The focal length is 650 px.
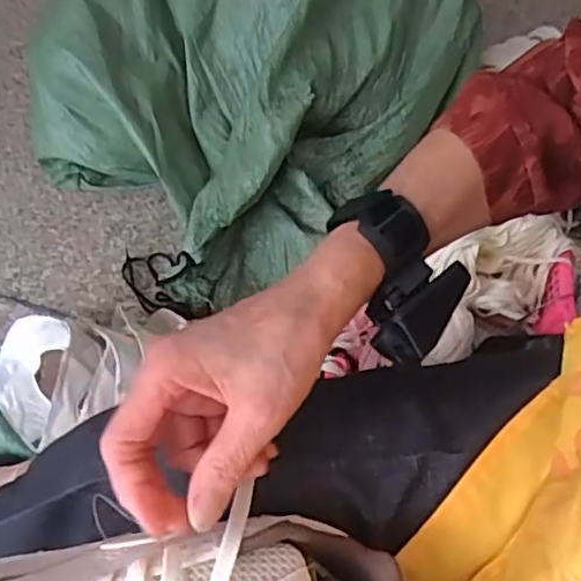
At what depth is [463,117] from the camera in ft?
1.242

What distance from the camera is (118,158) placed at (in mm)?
948

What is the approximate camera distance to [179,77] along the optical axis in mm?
896

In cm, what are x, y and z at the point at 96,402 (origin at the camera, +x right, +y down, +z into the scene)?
(-21.0, 12.0, 70.2)

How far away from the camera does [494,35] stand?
1220 millimetres

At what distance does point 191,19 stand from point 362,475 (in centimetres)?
72.6

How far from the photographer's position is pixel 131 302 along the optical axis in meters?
0.932

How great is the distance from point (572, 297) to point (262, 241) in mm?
411

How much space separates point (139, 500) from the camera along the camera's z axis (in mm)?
302

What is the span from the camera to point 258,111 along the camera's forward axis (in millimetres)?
837

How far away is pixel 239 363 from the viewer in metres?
0.308

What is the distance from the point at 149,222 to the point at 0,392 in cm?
33.6

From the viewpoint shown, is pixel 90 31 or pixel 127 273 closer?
pixel 90 31

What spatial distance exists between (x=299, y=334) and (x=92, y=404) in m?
0.457

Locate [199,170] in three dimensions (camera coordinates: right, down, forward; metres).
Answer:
(-0.131, -0.173, 0.914)

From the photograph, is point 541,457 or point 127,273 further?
point 127,273

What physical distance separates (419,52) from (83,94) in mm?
469

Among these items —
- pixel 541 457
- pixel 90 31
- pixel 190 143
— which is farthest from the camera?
pixel 190 143

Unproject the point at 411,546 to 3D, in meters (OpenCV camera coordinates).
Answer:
(0.068, 0.143, 0.373)

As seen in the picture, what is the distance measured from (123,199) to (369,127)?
0.404 meters

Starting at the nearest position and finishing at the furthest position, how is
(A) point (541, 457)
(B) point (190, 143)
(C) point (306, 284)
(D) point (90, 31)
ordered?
(C) point (306, 284) → (A) point (541, 457) → (D) point (90, 31) → (B) point (190, 143)

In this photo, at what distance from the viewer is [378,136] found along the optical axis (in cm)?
90.2
